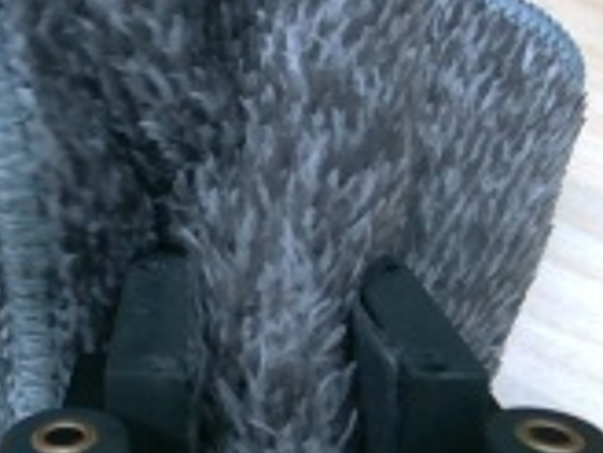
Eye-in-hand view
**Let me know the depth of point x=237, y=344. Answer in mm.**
84 mm

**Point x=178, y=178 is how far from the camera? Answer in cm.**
9.3 cm

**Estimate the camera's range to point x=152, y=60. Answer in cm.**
8.9 cm

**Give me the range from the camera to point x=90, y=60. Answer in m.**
0.088 m

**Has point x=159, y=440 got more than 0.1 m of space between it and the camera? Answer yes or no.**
no

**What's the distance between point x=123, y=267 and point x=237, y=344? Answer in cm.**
1.9 cm

